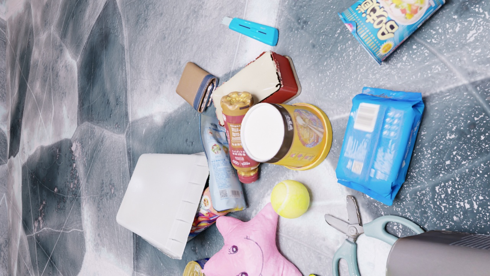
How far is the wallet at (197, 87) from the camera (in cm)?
82.3
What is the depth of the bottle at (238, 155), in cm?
64.0
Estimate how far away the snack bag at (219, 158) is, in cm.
68.7
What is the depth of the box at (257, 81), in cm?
66.5
